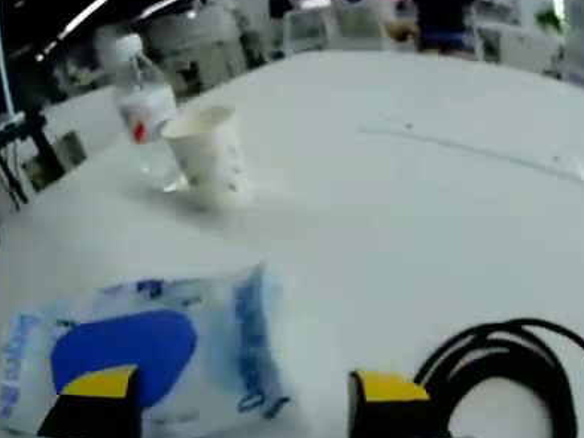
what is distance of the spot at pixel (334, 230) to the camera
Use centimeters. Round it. 24
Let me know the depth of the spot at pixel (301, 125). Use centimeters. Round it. 42
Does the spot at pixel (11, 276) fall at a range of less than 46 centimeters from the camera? Yep.
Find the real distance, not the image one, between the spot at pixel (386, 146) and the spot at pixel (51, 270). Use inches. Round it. 15
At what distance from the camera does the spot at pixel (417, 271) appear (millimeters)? 195
